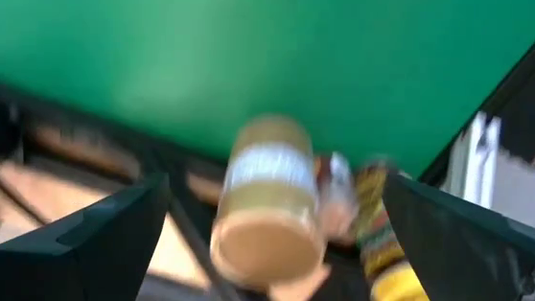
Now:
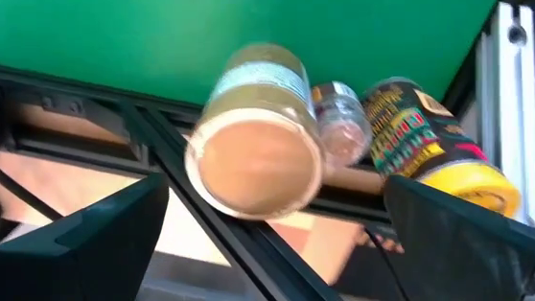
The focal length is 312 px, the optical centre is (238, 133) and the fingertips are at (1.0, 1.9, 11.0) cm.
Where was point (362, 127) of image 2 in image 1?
[352, 201]
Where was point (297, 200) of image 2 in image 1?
[298, 277]
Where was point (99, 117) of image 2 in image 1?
[114, 155]
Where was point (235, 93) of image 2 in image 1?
[254, 188]
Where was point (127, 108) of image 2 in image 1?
[142, 150]
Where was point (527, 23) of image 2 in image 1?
[494, 135]
